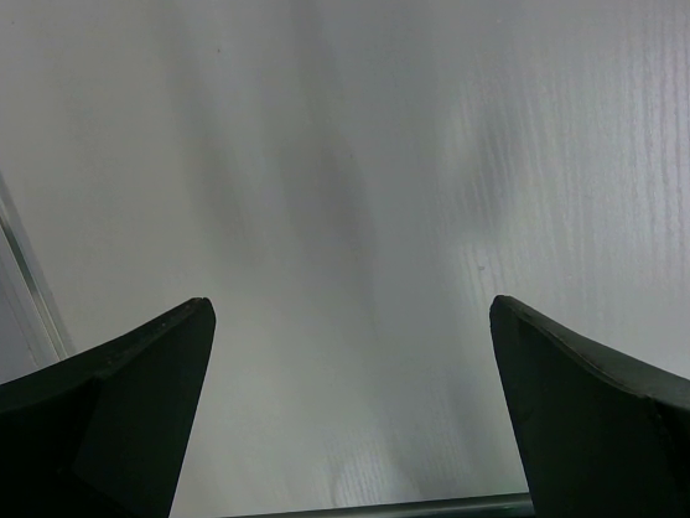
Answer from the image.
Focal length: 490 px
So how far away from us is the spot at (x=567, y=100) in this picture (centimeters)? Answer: Approximately 20.2cm.
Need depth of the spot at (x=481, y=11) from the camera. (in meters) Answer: The depth is 0.195m.
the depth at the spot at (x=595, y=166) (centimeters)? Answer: That's 20.9cm.
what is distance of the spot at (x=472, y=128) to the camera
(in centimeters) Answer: 21.0cm from the camera.
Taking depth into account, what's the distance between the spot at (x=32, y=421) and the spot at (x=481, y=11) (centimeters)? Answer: ~20.4cm
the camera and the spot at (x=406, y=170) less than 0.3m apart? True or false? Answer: True.
